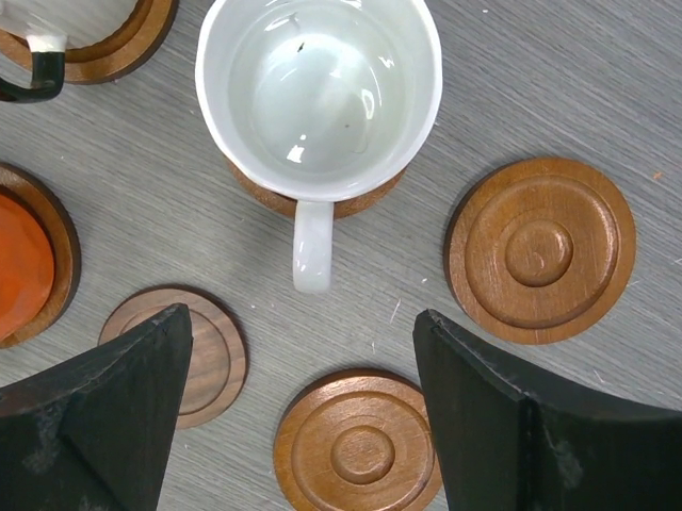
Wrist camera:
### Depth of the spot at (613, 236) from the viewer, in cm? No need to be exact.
Its depth is about 27 cm.

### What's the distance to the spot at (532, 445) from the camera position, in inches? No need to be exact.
About 3 in.

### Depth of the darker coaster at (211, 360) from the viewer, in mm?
The depth is 270 mm.

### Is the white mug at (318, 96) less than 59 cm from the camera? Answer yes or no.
Yes.

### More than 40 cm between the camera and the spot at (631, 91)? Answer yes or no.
No.

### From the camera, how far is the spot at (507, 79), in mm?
I'd say 264 mm.

